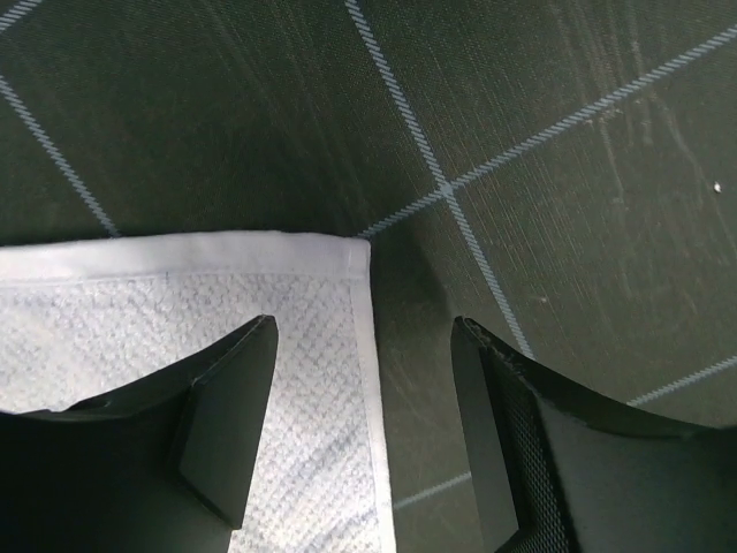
[request] What forward advance puts the fingertips level with the white towel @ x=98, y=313? A rough figure will do. Spell it out.
[reply] one centimetre
[request] By how much, and which way, is the white towel off to the side of the gripper? A rough figure will do. Spell it out.
[reply] left ten centimetres
